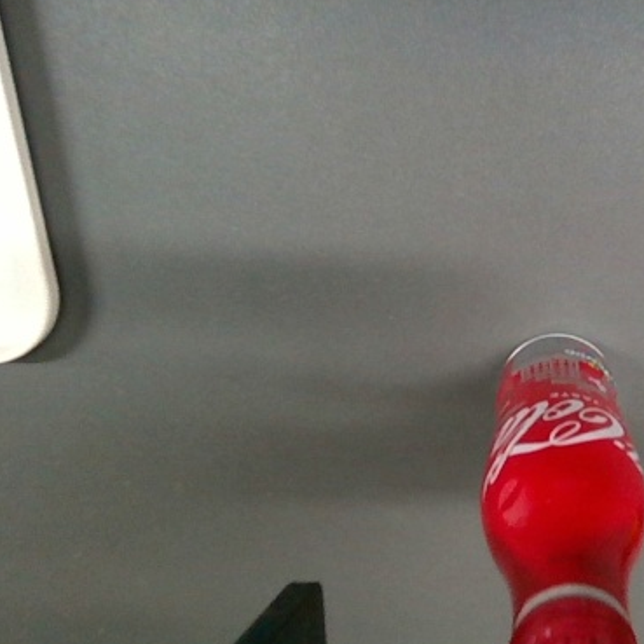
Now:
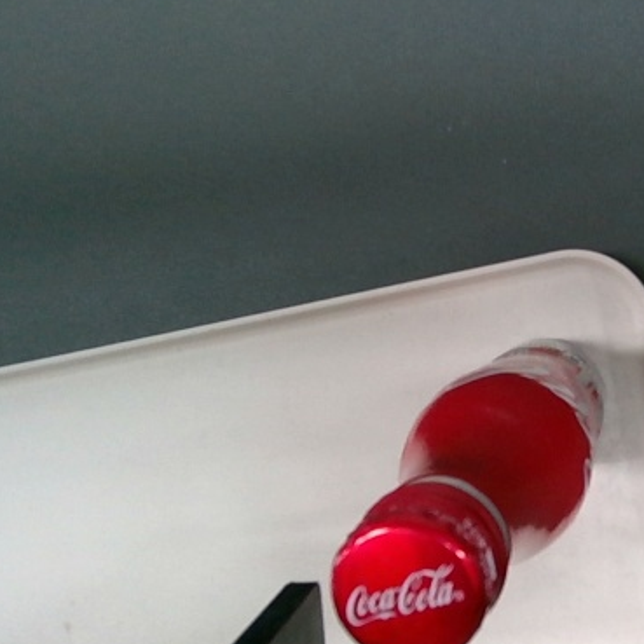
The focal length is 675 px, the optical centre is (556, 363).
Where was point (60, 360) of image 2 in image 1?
out of view
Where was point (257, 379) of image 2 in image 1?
out of view
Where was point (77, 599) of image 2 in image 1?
out of view
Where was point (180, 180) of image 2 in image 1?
out of view
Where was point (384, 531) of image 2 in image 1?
moved
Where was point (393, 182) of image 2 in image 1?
out of view
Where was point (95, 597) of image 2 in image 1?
out of view
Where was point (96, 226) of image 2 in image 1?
out of view
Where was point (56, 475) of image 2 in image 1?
out of view
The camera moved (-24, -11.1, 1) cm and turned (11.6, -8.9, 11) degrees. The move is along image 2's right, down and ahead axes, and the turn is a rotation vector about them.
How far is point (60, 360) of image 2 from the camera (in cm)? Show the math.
In image 1: out of view, so can't triangulate
Depth ≈ 30.3 cm
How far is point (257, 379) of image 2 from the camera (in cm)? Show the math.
In image 1: out of view, so can't triangulate
Depth ≈ 29.7 cm
